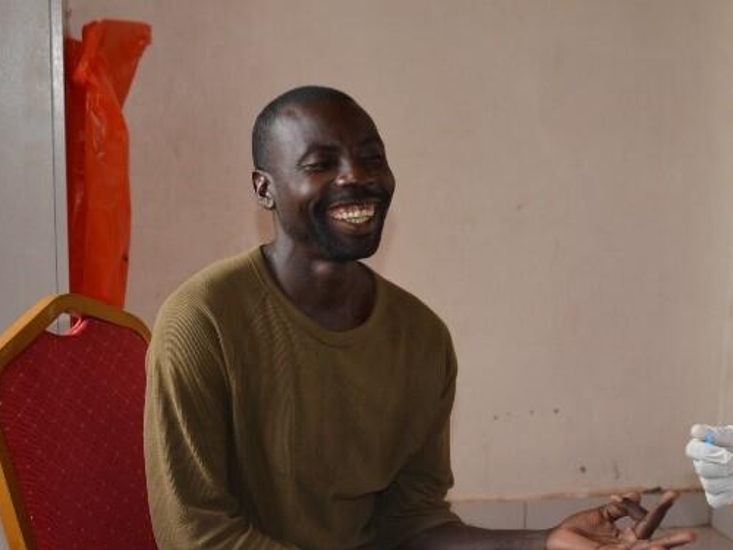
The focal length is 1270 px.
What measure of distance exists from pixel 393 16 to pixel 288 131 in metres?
2.03

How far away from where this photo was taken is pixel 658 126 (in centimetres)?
409

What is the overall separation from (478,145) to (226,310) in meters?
2.26

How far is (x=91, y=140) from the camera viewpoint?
3417 mm

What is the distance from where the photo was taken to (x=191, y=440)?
69.2 inches

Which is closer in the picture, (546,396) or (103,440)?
(103,440)

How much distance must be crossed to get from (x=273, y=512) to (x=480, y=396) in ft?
7.49

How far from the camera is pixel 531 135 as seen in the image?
4.03m

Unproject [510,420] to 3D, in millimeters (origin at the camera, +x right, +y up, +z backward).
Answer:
(475, -477, -4138)

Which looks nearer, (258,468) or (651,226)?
(258,468)

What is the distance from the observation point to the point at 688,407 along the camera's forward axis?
13.9ft

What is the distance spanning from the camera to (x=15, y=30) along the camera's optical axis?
328 cm

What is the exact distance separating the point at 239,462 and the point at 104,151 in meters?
1.76

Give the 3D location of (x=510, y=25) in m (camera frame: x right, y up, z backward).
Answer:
(0.45, 0.76, -3.97)

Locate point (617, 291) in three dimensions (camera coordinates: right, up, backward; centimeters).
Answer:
(83, -5, -415)

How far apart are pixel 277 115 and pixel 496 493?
2.44m

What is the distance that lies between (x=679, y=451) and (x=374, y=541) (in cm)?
248

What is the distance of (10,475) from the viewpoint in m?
1.67

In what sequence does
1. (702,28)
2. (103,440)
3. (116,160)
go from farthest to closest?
1. (702,28)
2. (116,160)
3. (103,440)

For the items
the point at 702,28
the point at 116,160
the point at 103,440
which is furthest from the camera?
the point at 702,28

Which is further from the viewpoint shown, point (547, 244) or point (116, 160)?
point (547, 244)

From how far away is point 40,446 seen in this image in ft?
5.73

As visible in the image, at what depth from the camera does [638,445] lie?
13.9 feet
